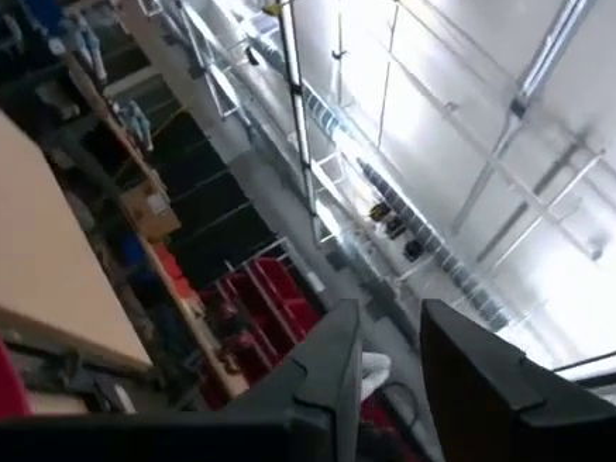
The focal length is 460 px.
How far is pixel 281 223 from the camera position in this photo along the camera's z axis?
4.952 m

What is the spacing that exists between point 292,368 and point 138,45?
5485 millimetres

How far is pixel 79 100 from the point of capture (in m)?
3.795

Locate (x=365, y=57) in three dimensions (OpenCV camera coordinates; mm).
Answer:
(442, -1308, 3430)

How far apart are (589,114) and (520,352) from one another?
7.874 ft

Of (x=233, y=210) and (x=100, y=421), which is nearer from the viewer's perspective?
(x=100, y=421)

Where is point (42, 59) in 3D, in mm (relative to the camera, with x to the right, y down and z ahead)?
(-1858, -1208, 3436)

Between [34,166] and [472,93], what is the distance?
2295 mm

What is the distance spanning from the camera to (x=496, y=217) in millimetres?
3020

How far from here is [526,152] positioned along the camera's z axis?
2.486 meters

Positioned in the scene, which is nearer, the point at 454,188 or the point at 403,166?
the point at 454,188

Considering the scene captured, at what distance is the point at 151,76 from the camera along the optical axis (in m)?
4.980

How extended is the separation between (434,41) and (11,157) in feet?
7.782

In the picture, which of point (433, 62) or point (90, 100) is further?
point (90, 100)

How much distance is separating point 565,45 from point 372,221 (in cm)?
259.1

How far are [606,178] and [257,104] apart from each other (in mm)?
3748

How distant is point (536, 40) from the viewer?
6.911 ft

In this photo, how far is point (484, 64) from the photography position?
2.459 m

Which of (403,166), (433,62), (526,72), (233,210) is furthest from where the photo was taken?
(233,210)

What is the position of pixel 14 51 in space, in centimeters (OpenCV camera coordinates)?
(-198.5, -122.3, 333.5)

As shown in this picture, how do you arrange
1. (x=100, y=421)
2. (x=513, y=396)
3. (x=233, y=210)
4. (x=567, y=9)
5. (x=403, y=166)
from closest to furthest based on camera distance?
(x=100, y=421), (x=513, y=396), (x=567, y=9), (x=403, y=166), (x=233, y=210)

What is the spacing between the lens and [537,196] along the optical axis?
254.7 cm

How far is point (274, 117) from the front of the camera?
4.940 metres
